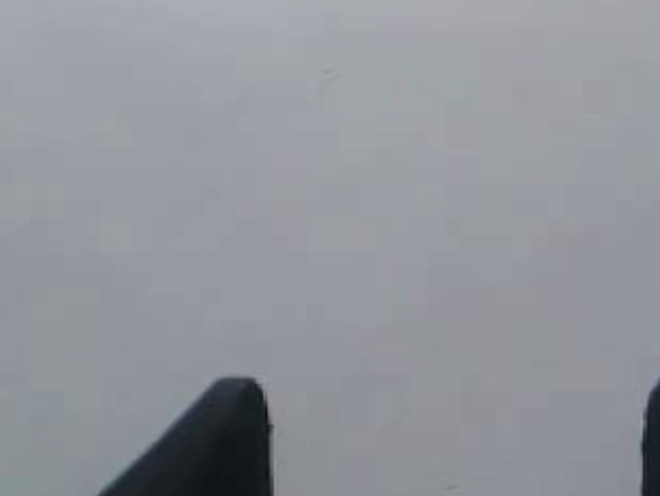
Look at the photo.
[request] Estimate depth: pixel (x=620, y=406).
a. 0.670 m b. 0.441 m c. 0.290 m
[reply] c.
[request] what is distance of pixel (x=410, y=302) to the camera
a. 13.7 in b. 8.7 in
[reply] a.
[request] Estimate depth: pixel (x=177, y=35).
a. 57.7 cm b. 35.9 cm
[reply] a.
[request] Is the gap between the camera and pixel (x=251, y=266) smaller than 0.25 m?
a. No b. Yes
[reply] a.
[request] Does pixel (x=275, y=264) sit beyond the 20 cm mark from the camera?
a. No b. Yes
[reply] b.
